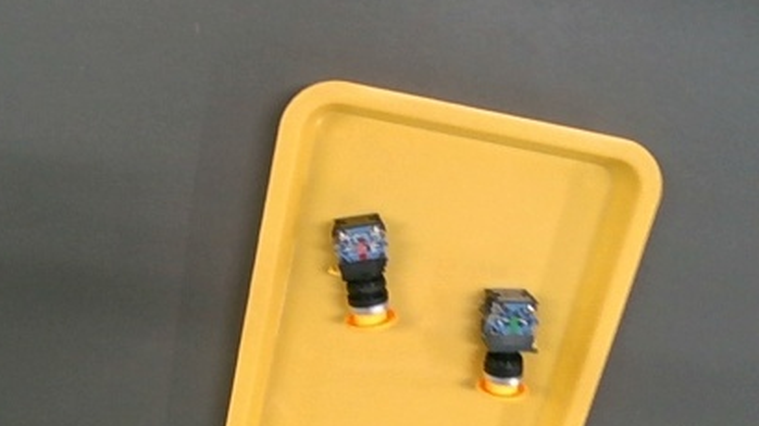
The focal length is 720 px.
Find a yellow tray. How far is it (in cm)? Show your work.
Pixel: (356, 425)
Endpoints: (250, 286), (607, 355)
Size in pixels = sqrt((607 - 250)^2 + (355 - 286)^2) = 364 px
Physical size: about 26.6 cm
Depth = focal length * physical size / size in pixels = 720 * 26.6 / 364 = 52.6 cm
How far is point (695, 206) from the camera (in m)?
0.524
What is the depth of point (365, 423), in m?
0.566
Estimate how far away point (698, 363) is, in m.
0.562
